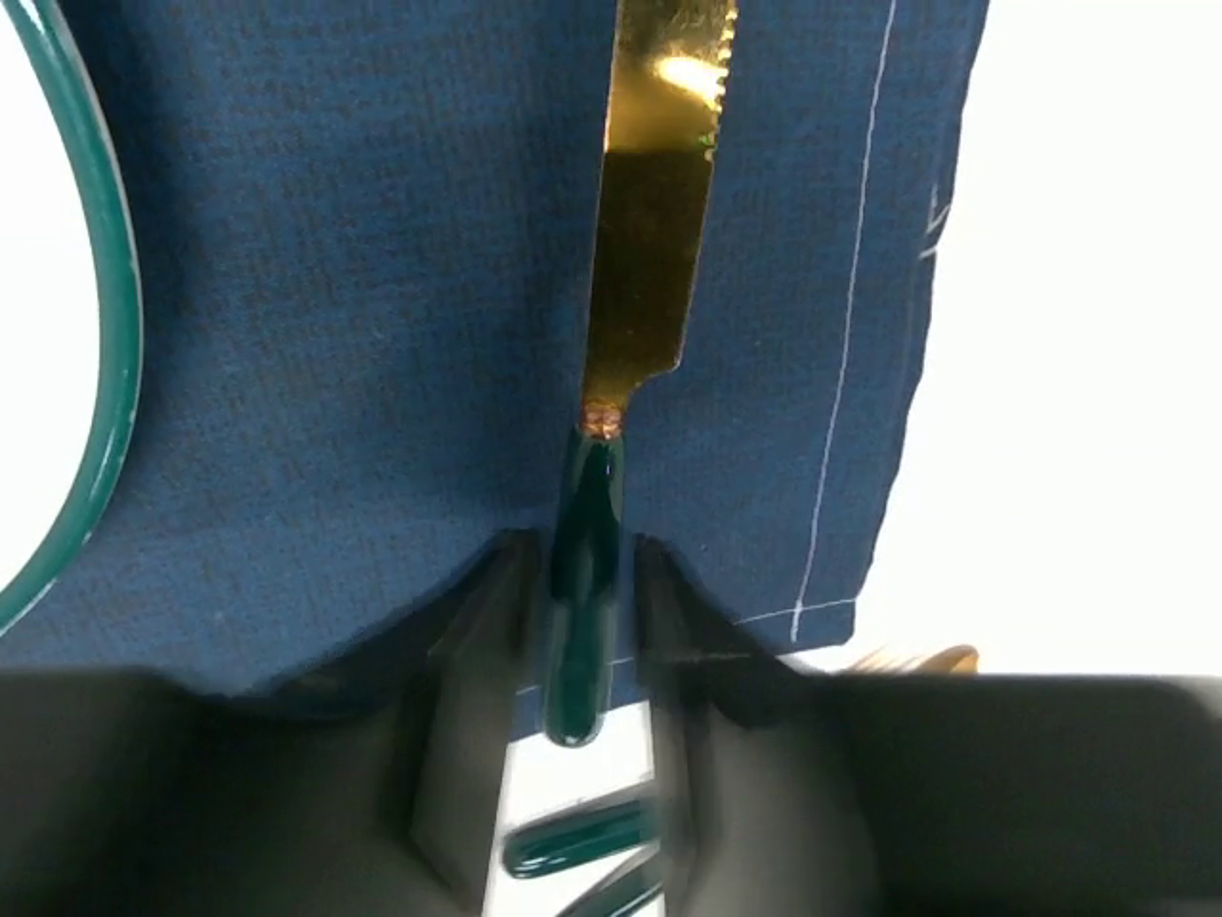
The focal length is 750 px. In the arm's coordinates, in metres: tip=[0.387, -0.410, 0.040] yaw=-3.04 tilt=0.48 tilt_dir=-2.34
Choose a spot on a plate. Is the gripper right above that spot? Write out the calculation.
Plate: pixel (69, 276)
Going straight down, the gripper lands at: (580, 549)
Offset right in the picture ≈ -0.070 m
Offset up in the picture ≈ 0.060 m
Picture right, in the arm's axes = (cos(yaw), sin(yaw)) = (cos(-3.04), sin(-3.04)) = (-0.995, -0.101)
Picture up, in the arm's axes = (-sin(yaw), cos(yaw)) = (0.101, -0.995)
Move = offset right × picture right + offset up × picture up = -0.070 × (-0.995, -0.101) + 0.060 × (0.101, -0.995) = (0.076, -0.053) m
Goal = tip + move = (0.387, -0.410) + (0.076, -0.053) = (0.463, -0.463) m
Distance to move = √(0.076² + (-0.053)²) = 0.093 m
Lined up (within 0.02 m)? 0.093 ≥ 0.02, so no
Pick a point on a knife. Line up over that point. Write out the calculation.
Knife: pixel (673, 42)
Going straight down, the gripper lands at: (580, 549)
Offset right in the picture ≈ 0.012 m
Offset up in the picture ≈ 0.088 m
Picture right, in the arm's axes = (cos(yaw), sin(yaw)) = (cos(-3.04), sin(-3.04)) = (-0.995, -0.101)
Picture up, in the arm's axes = (-sin(yaw), cos(yaw)) = (0.101, -0.995)
Move = offset right × picture right + offset up × picture up = 0.012 × (-0.995, -0.101) + 0.088 × (0.101, -0.995) = (-0.003, -0.089) m
Goal = tip + move = (0.387, -0.410) + (-0.003, -0.089) = (0.384, -0.499) m
Distance to move = √((-0.003)² + (-0.089)²) = 0.089 m
Lined up already (within 0.02 m)? 0.089 ≥ 0.02, so no
